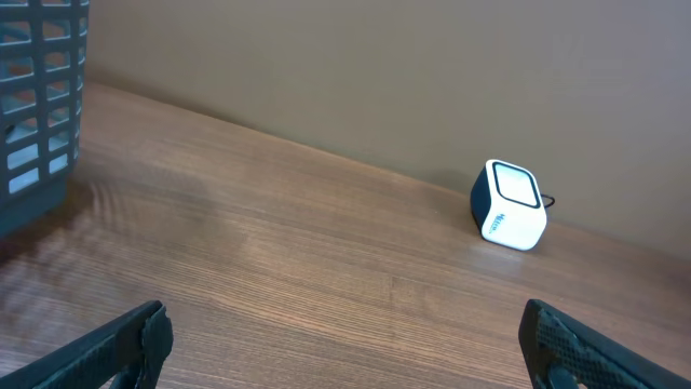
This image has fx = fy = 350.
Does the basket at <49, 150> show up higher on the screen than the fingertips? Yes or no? Yes.
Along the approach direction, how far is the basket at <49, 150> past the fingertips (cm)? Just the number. 20.0
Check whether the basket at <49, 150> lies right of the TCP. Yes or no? No.
